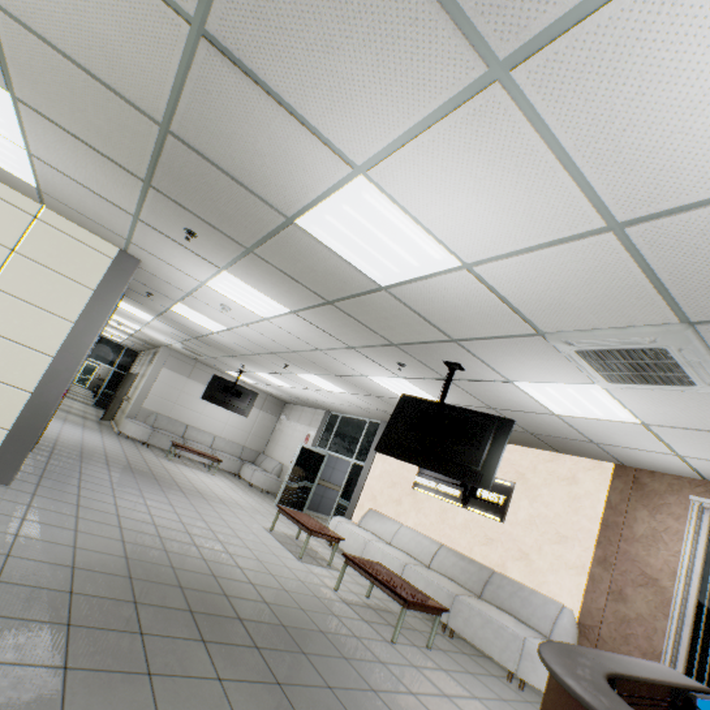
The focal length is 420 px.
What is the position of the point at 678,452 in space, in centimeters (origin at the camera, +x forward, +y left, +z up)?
(473, -376, -114)

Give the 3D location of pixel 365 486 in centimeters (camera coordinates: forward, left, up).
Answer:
(1063, -28, -340)

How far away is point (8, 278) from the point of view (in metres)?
5.24

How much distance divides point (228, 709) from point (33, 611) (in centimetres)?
153

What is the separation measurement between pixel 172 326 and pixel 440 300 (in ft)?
27.6

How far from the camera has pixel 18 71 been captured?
2925 mm

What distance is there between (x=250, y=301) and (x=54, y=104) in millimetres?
2950

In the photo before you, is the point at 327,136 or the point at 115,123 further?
the point at 115,123

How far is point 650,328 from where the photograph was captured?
108 inches

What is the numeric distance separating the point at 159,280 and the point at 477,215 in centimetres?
567

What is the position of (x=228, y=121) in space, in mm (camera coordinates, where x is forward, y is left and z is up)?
(2546, 748, 1382)

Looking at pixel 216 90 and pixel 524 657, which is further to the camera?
pixel 524 657

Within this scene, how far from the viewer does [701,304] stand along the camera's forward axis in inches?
92.8

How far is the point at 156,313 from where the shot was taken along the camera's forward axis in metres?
9.40

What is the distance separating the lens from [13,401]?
5223 millimetres

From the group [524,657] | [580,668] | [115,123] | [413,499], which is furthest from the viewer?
[413,499]

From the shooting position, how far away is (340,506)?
36.7 feet

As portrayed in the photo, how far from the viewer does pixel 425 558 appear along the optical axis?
7783mm

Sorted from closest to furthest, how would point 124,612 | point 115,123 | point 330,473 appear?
point 115,123 < point 124,612 < point 330,473

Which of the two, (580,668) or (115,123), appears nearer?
(580,668)

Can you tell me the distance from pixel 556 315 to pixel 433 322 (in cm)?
123

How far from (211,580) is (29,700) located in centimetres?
266

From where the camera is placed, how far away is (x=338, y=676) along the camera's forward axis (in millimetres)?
3635
